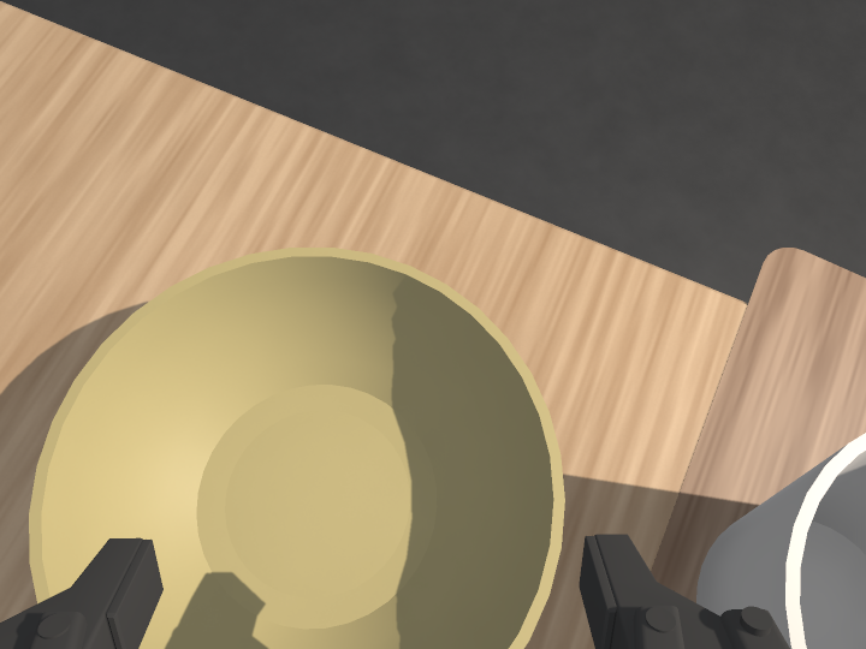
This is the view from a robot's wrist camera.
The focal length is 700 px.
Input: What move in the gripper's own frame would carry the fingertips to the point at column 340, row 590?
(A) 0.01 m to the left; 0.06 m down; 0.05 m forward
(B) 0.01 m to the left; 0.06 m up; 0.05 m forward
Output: (A)
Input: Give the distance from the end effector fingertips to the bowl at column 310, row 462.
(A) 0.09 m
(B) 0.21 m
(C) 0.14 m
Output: (A)
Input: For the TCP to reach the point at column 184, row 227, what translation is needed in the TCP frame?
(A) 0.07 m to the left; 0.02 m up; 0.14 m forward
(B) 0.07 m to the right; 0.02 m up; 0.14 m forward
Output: (A)
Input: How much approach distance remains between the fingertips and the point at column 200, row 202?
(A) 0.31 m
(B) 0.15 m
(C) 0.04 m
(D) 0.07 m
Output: (B)
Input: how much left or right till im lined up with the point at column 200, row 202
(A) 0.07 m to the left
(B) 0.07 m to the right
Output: (A)
